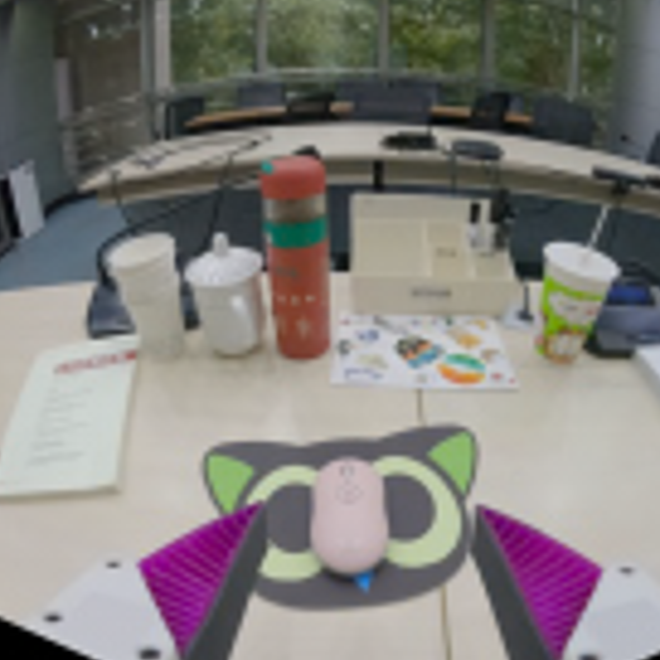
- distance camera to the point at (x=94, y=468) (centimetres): 35
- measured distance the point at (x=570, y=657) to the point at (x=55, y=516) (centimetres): 42
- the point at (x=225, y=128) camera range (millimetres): 3152
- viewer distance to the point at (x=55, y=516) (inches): 12
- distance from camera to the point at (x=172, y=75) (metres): 4.11
